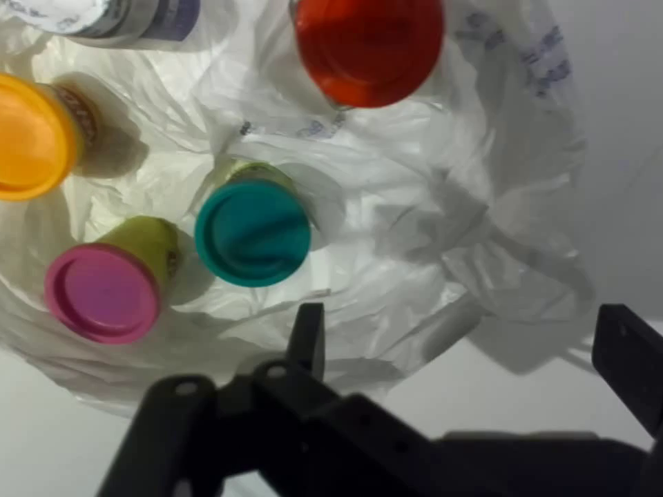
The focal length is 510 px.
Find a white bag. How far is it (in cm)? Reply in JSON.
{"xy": [433, 174], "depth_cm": 27.0}
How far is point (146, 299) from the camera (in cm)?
23.4
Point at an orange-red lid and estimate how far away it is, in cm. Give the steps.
Position in the image: (368, 40)
Edges: (301, 53), (439, 53)
Span in the image = 439 - 301 = 138 px
Actual span ≈ 4.1 cm
Depth = focal length * actual span / span in the image = 510 * 4.1 / 138 = 15.2 cm
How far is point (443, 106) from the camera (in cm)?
24.6
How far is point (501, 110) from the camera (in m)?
0.236
